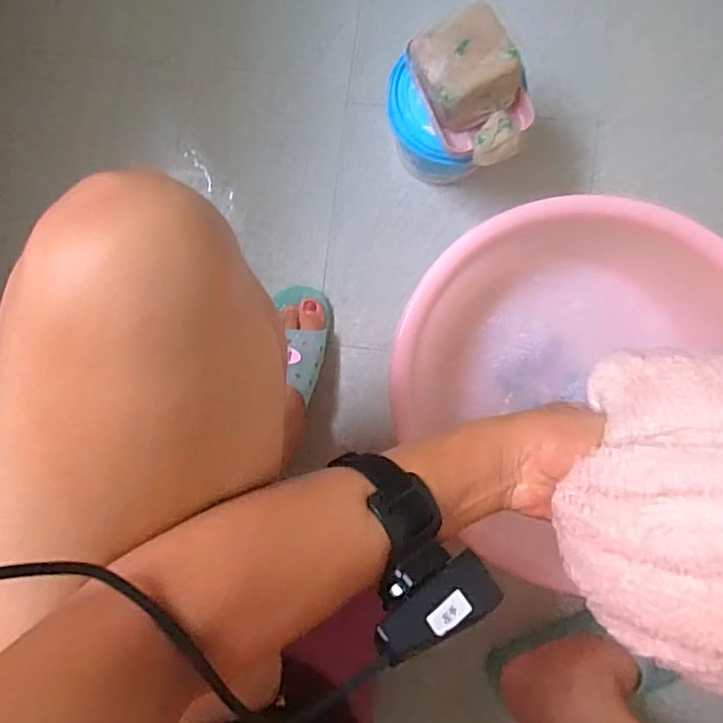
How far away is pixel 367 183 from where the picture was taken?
65.8cm

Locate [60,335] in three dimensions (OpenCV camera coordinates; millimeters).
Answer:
(-116, -10, 205)

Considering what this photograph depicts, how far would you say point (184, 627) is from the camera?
23.9 cm

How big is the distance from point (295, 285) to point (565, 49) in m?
0.42

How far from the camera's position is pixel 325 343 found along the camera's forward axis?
2.087ft

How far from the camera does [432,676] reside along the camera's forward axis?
65.0cm

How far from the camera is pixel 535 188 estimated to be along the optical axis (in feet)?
2.18

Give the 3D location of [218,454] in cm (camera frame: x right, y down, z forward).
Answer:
(-6.8, 4.2, 25.9)

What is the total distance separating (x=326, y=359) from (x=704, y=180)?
47.3 centimetres

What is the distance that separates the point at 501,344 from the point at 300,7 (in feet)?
1.54

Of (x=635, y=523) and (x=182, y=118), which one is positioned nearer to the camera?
(x=635, y=523)

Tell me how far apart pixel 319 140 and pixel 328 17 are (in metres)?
0.15

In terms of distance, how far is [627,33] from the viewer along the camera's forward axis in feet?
2.10

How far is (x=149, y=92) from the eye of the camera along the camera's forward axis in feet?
2.10

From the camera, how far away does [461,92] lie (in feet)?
1.55

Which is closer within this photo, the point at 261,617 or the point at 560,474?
the point at 261,617

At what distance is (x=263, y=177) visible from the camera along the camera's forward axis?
0.66 metres

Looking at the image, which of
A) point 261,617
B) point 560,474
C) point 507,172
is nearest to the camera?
point 261,617

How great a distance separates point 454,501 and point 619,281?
15.95 inches

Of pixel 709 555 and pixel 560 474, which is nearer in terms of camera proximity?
pixel 709 555

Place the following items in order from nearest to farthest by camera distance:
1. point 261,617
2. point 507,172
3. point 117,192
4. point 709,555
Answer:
point 117,192
point 261,617
point 709,555
point 507,172

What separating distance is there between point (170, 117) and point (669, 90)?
22.97 inches

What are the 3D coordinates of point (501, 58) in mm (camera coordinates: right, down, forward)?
(119, -263, 471)
